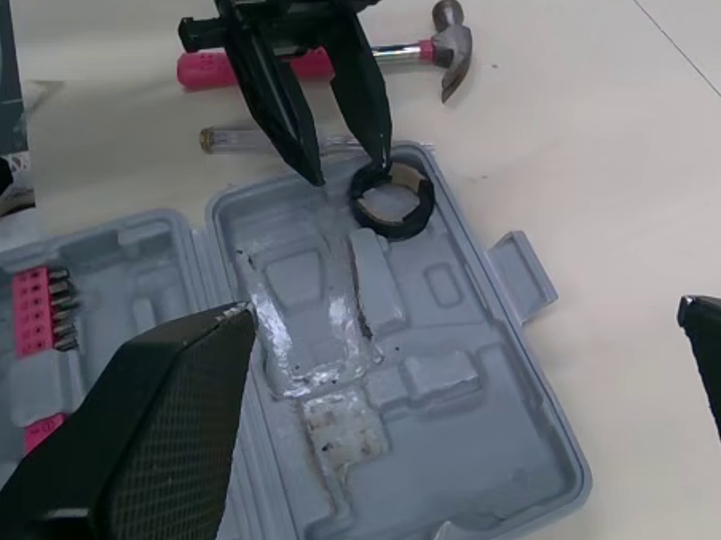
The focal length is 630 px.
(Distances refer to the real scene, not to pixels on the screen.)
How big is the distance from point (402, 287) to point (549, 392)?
83mm

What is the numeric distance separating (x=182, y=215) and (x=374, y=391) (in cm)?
13.1

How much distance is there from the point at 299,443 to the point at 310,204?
12.4cm

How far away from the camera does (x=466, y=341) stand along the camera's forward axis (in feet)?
0.931

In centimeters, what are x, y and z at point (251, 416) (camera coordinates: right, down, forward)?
(-4.6, 6.3, 27.3)

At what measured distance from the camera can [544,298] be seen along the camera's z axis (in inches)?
10.80

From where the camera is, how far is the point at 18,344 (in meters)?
0.289

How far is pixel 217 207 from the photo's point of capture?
32.0cm

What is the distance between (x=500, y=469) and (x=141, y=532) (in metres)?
0.216

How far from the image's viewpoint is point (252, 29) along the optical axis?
27.0 centimetres

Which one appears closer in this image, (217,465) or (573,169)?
(217,465)

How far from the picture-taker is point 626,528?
0.820ft

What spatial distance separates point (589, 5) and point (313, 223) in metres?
0.256

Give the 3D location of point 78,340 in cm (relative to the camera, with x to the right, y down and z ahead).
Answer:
(-12.9, 3.2, 29.9)

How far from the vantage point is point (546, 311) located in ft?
0.985

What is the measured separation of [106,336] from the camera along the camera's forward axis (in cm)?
30.1

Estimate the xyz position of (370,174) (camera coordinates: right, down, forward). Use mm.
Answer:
(6, -49, 326)

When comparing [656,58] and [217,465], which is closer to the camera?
[217,465]

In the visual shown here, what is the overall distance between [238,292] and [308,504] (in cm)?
10.4

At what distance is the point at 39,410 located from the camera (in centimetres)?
27.2

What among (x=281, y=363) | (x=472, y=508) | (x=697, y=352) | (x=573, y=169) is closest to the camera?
(x=697, y=352)

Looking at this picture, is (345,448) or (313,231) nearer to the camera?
(345,448)

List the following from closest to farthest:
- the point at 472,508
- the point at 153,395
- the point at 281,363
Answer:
1. the point at 153,395
2. the point at 472,508
3. the point at 281,363
